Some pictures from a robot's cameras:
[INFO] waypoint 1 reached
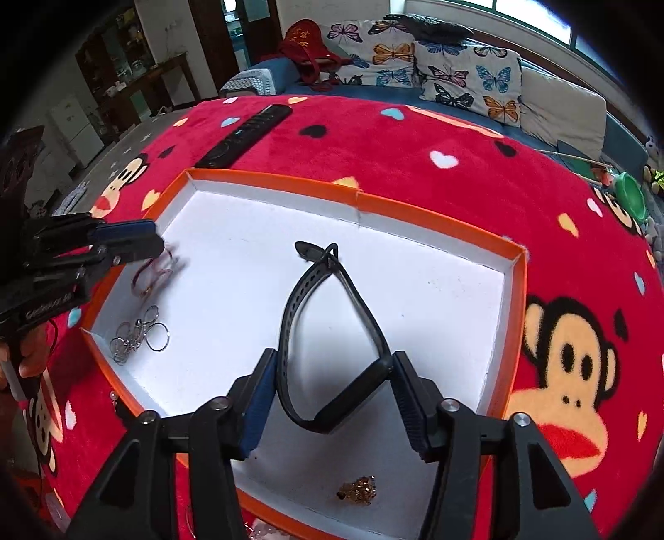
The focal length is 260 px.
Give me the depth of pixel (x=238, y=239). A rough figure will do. 19cm
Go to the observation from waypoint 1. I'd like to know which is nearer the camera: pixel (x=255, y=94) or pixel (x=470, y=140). Pixel (x=470, y=140)
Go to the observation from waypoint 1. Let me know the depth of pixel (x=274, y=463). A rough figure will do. 12cm
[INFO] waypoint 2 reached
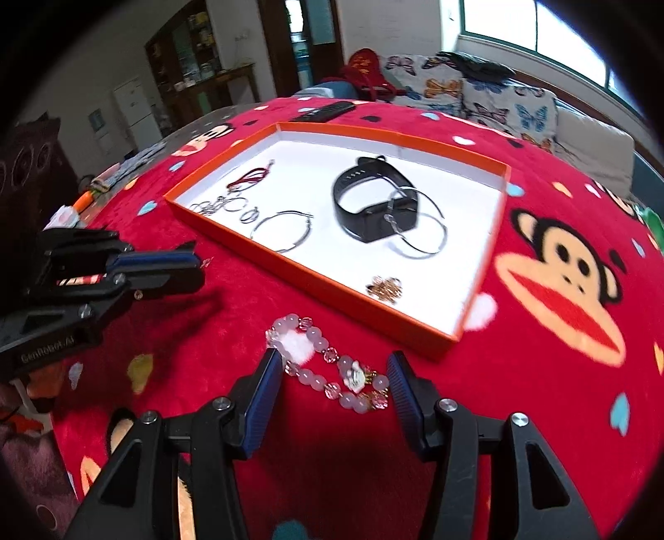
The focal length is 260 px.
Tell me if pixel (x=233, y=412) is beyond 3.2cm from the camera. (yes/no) Yes
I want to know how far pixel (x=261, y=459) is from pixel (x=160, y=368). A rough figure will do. 9cm
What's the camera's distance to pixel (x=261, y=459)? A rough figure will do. 10cm
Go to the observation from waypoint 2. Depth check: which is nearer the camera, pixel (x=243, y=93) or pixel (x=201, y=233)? Pixel (x=201, y=233)
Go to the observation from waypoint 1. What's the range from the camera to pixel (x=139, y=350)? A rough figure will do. 15cm
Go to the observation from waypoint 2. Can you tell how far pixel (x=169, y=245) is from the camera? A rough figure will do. 21cm
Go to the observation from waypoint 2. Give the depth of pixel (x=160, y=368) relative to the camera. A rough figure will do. 13cm
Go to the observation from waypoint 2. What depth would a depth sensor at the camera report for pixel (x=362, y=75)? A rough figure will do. 112cm
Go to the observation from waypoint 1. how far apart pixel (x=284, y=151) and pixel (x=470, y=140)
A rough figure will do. 21cm
